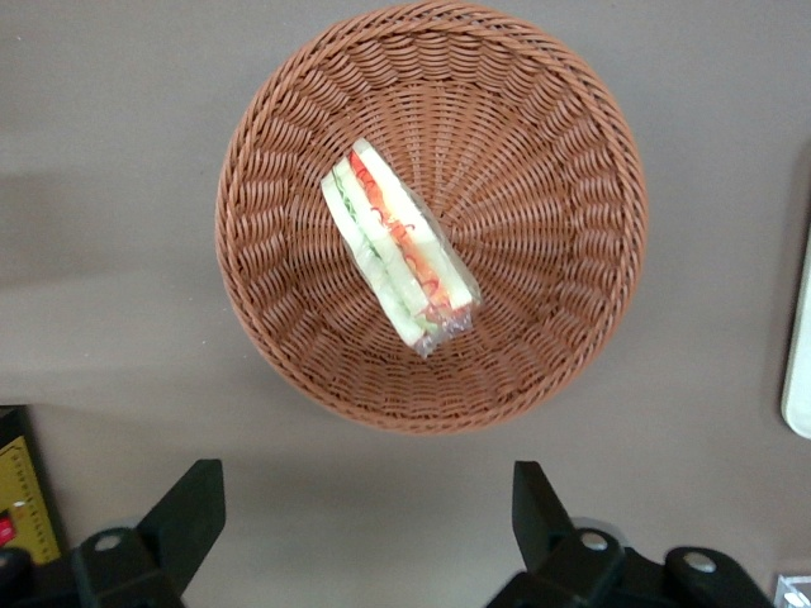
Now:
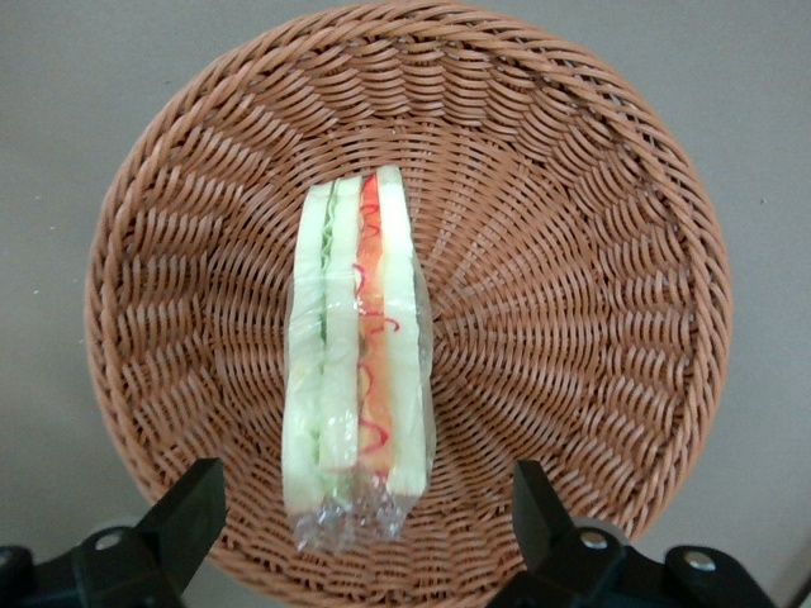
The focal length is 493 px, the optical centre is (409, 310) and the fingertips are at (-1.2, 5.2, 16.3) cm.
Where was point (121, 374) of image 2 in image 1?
[282, 351]
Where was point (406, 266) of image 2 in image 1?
[400, 191]
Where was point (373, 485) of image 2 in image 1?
[443, 308]
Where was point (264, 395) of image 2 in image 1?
[367, 324]
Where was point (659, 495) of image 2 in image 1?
[618, 305]
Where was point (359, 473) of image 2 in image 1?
[433, 306]
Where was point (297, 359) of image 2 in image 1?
[370, 273]
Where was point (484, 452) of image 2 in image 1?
[500, 310]
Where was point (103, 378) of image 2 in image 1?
[273, 357]
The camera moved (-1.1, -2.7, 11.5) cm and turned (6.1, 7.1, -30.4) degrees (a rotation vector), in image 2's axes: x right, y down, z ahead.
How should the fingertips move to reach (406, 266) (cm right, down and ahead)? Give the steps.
Match in image 1: (400, 191)
Lens distortion: small
Corrected for the turn = (400, 191) rotated by (-6.1, -7.1, 30.4) degrees = (389, 239)
Shift in y = 239 - 266 = -27 px
Pixels from centre = 239 - 310 = -71 px
Depth = (focal length * move down - pixels from centre * move ahead) / shift = (493 * (-2.7) - (-71) * 11.5) / (-27) = (-1331.1 - (-816.5)) / (-27) = -514.6 / (-27) = 19.1 cm
Right of the camera = (x - centre x) * depth / focal length = (406 - 409) * 19.1 / 493 = -0.1 cm
Down from the camera = (y - centre y) * depth / focal length = (266 - 310) * 19.1 / 493 = -1.7 cm
From the fingertips = (right, down, depth) - fingertips = (-0.1, -1.7, 19.1) - (-1.2, 5.2, 16.3) = (1.1, -6.9, 2.8) cm
Between the fingers? no
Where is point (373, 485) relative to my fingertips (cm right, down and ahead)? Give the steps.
Match in image 1: (443, 308)
Lens distortion: small
Corrected for the turn = (443, 308) rotated by (-6.1, -7.1, 30.4) degrees = (367, 360)
Shift in y = 360 - 485 = -125 px
Pixels from centre = 360 - 310 = 50 px
Depth = (focal length * move down - pixels from centre * move ahead) / shift = (493 * (-2.7) - 50 * 11.5) / (-125) = (-1331.1 - 575) / (-125) = -1906.1 / (-125) = 15.2 cm
Right of the camera = (x - centre x) * depth / focal length = (373 - 409) * 15.2 / 493 = -1.1 cm
Down from the camera = (y - centre y) * depth / focal length = (485 - 310) * 15.2 / 493 = 5.4 cm
From the fingertips = (right, down, depth) - fingertips = (-1.1, 5.4, 15.2) - (-1.2, 5.2, 16.3) = (0.1, 0.2, -1.1) cm
Between the fingers? yes
